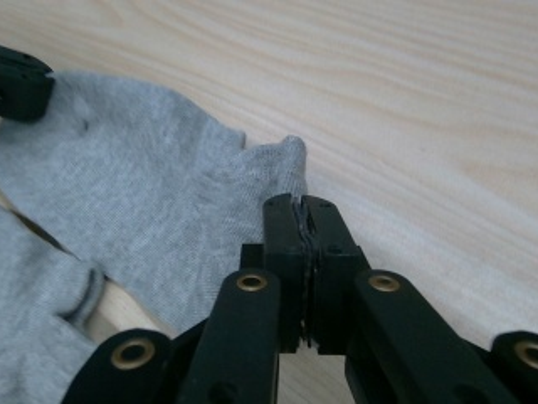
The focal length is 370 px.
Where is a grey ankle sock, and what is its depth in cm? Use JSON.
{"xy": [128, 172], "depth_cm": 14.5}
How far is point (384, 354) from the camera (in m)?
0.056
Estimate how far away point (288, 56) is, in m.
0.182
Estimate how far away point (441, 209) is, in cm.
13.3
